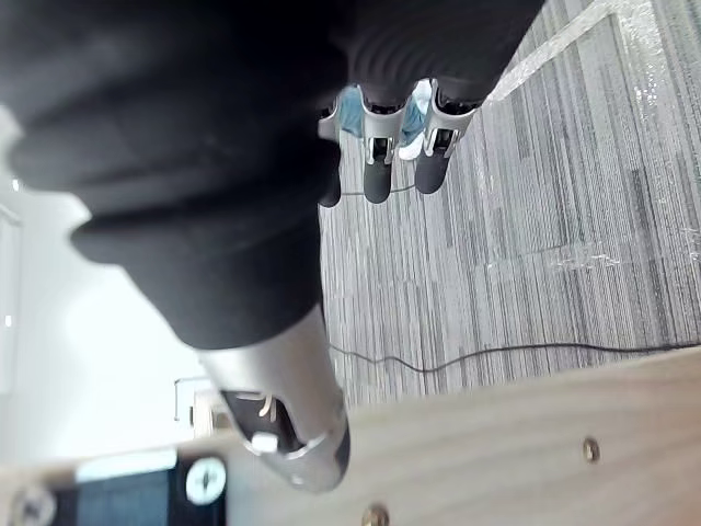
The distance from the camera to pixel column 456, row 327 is 107.4 cm.
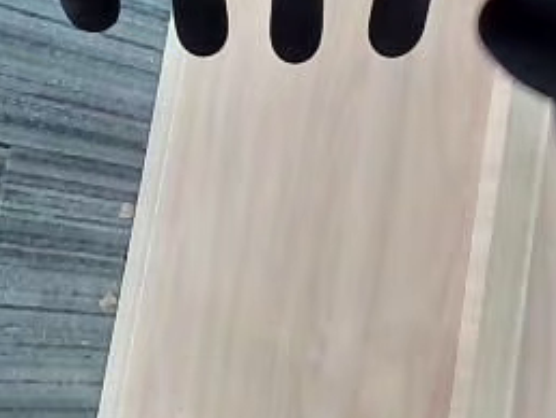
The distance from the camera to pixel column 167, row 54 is 62.2 cm.
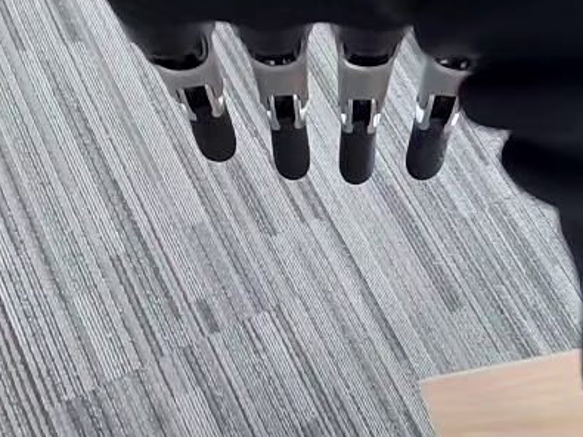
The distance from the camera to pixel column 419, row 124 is 15.2 cm.
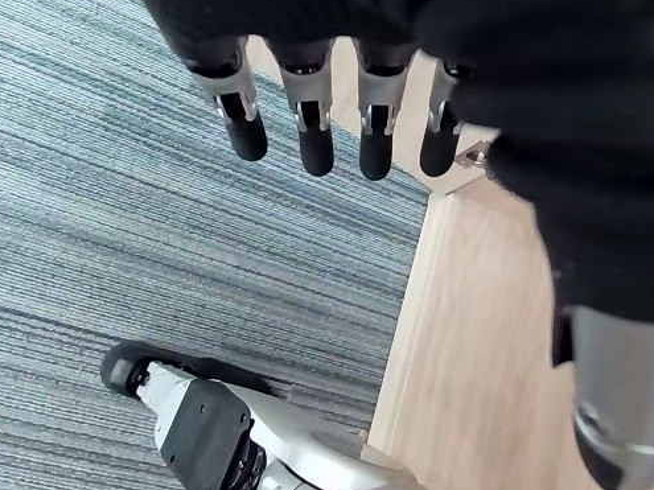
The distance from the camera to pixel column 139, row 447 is 47.8 cm.
